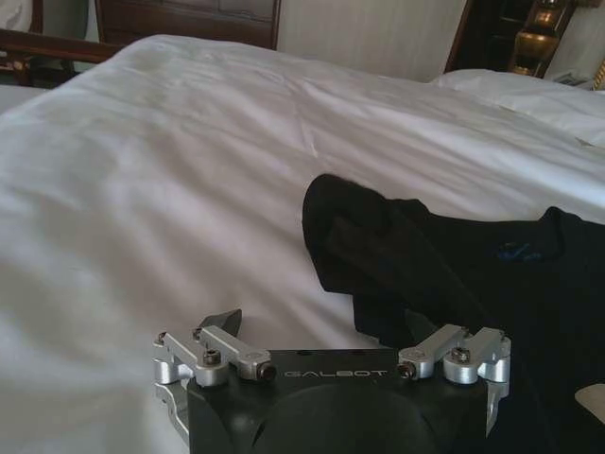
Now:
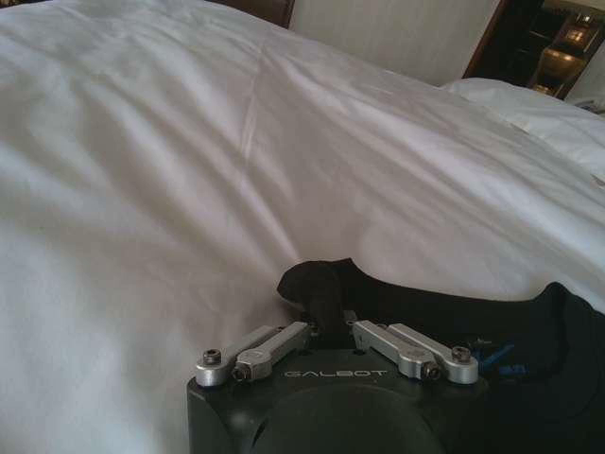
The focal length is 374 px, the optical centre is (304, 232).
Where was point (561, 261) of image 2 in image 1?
[556, 199]
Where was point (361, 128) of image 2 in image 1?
[382, 126]
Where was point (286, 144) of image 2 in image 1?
[337, 145]
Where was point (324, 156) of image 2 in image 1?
[366, 150]
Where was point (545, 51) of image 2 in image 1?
[519, 35]
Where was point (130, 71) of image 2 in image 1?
[203, 109]
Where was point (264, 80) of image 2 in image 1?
[297, 101]
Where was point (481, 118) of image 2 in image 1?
[473, 104]
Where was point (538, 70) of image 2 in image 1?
[515, 53]
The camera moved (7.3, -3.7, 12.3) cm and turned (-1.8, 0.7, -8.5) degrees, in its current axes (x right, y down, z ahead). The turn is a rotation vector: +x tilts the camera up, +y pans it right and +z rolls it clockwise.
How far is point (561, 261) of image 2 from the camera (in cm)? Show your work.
In image 1: (556, 199)
Lens distortion: small
Without the rotation = (556, 199) rotated by (1.8, -0.7, 8.5) degrees = (553, 225)
Parallax in y = 225 − 261 = -36 px
Pixels from centre = 225 − 232 = -7 px
Depth = (focal length × move down − pixels from centre × move ahead) / parallax = (374 × (-3.7) − (-7) × 12.3) / (-36) = (-1383.8 − (-86.1)) / (-36) = -1297.7 / (-36) = 36.0 cm
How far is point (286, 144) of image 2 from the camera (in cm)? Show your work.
In image 1: (337, 145)
Lens distortion: small
Without the rotation = (337, 145) rotated by (1.8, -0.7, 8.5) degrees = (346, 138)
Parallax in x = 346 − 286 = 60 px
Pixels from centre = 346 − 304 = 42 px
Depth = (focal length × move right − pixels from centre × move ahead) / parallax = (374 × 7.3 − 42 × 12.3) / 60 = (2730.2 − 516.6) / 60 = 2213.6 / 60 = 36.9 cm
